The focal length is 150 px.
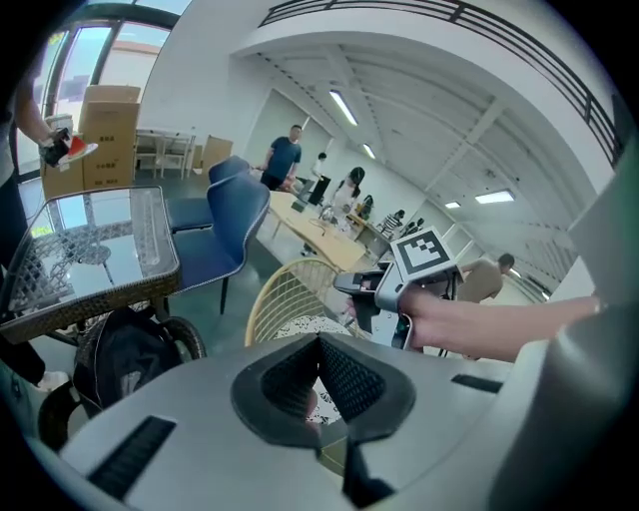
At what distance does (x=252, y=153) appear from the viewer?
323.4 centimetres

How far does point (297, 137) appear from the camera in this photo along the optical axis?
7.133 ft

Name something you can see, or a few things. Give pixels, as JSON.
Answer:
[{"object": "chair", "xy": [284, 298]}]

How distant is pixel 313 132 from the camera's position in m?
4.126

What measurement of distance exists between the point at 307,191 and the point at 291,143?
7.417 ft

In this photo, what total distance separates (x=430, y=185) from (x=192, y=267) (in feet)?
18.218

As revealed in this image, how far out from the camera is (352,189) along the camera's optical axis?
1790mm

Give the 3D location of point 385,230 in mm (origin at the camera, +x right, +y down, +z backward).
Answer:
(1574, -643, -3311)

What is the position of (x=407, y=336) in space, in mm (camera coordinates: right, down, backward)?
(104, 93, -149)

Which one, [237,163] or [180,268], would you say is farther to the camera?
[237,163]

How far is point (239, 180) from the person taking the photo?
66.3cm

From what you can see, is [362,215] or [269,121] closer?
[269,121]

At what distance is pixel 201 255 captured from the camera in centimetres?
64.6

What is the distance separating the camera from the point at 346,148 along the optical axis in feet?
16.513

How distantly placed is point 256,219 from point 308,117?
495.1 centimetres

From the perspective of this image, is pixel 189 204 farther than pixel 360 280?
Yes

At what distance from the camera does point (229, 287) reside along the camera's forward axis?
104.8cm

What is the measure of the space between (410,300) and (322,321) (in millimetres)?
539
